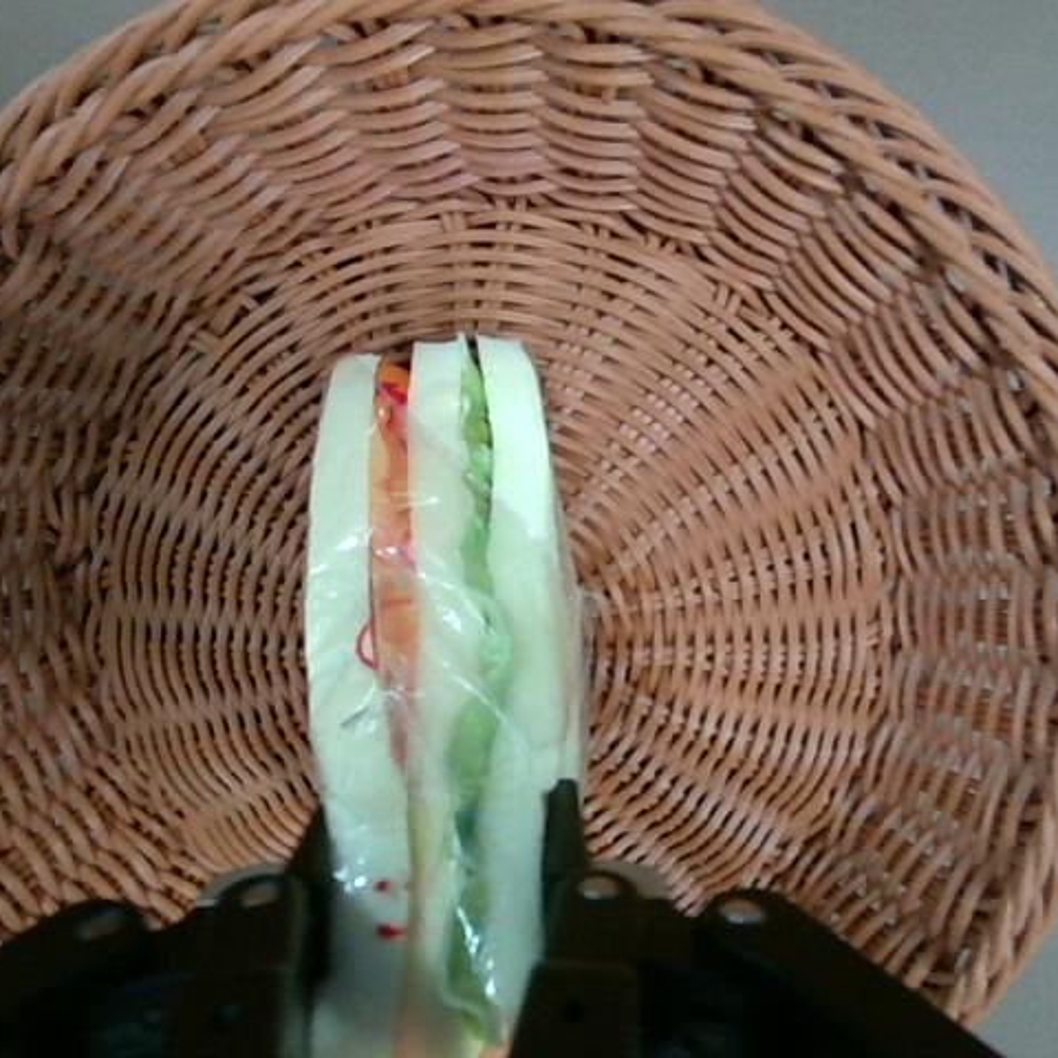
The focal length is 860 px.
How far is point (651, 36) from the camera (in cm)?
16.2
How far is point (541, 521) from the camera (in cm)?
15.4
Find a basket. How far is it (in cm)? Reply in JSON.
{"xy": [840, 457], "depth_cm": 21.8}
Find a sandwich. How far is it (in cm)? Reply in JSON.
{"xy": [444, 649], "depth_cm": 13.9}
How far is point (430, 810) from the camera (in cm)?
13.3
